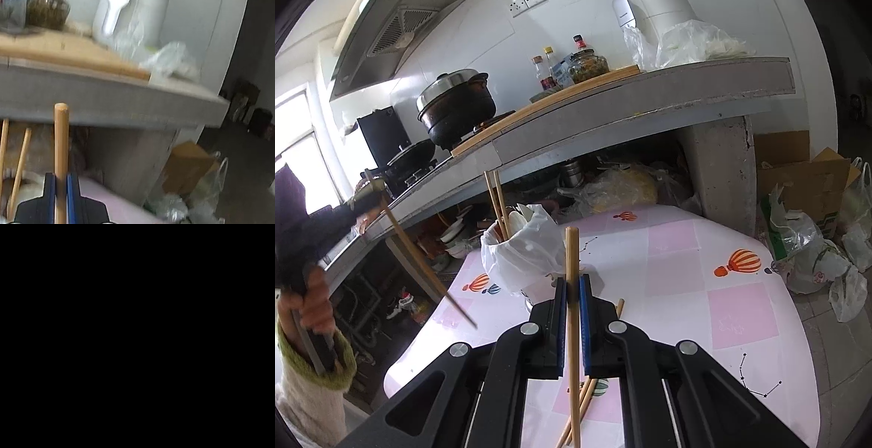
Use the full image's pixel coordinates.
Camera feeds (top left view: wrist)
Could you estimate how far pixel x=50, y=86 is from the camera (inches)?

14.9 in.

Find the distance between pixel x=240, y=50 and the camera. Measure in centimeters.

422.1 cm.

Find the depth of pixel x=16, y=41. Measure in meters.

0.373 m.

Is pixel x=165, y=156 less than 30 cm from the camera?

No.

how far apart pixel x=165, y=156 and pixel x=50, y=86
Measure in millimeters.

426 mm.

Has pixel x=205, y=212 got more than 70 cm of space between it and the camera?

Yes.

